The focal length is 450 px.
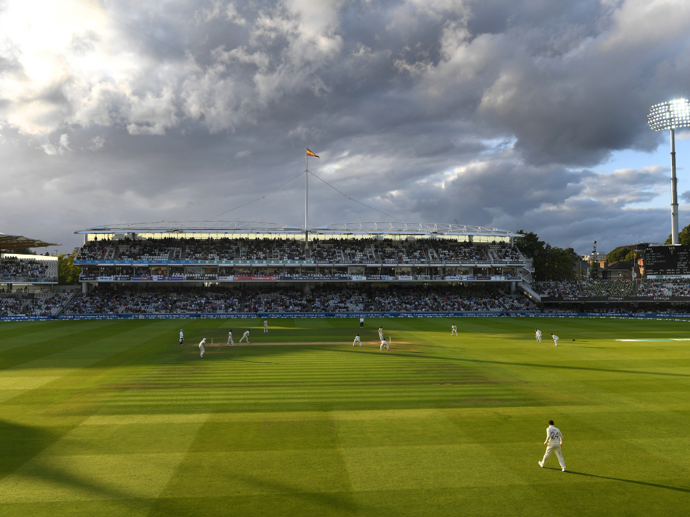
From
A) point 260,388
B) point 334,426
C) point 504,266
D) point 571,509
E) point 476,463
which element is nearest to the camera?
point 571,509

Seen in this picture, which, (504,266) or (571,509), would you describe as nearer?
(571,509)

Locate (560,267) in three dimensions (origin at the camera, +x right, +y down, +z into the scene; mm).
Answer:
(37622, 1662, 78436)

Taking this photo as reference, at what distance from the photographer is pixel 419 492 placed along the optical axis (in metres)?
9.81

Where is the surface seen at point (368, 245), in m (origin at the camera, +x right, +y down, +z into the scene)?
(3.56, -2.00, 68.60)

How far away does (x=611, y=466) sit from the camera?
36.5ft

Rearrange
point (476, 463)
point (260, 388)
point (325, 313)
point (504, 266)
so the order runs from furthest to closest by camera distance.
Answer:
1. point (504, 266)
2. point (325, 313)
3. point (260, 388)
4. point (476, 463)

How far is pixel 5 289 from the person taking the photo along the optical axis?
6046cm

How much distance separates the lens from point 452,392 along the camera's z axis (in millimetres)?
17985

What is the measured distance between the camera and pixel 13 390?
1824cm

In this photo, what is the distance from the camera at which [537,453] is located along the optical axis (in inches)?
467

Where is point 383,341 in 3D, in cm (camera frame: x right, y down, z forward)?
(245, 532, 2878)

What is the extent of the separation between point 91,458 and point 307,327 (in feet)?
99.9

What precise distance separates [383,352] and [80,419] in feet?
55.4

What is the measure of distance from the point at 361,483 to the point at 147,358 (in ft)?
63.1

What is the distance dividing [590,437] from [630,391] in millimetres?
6795

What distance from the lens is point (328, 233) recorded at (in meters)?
67.0

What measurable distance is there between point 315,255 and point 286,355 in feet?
128

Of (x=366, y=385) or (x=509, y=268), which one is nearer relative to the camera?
(x=366, y=385)

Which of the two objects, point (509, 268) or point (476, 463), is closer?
point (476, 463)

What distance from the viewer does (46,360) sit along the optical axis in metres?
24.5

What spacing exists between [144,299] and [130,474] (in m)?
51.8

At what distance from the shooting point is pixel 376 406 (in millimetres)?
16007
